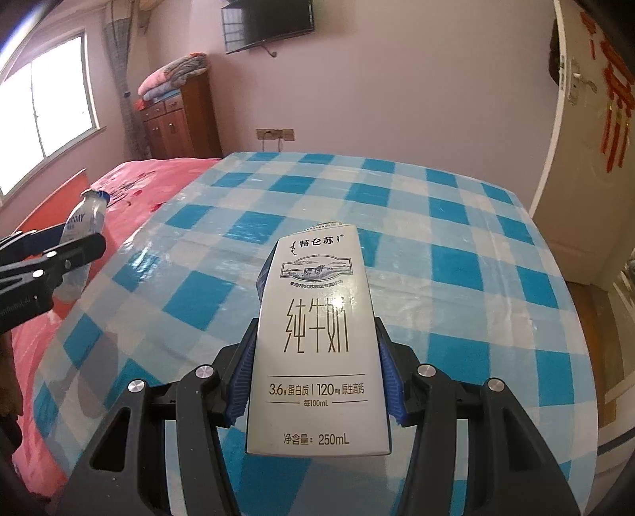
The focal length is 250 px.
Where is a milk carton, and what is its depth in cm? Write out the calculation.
Pixel: (318, 337)
Opposite edges: (255, 339), (378, 339)
Size in pixels = 378 - 255 = 123 px
True size ≈ 5.2 cm
Depth = focal length * true size / size in pixels = 250 * 5.2 / 123 = 10.6 cm
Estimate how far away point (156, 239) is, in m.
0.27
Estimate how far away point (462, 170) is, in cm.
113.7
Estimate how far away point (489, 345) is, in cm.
15.5
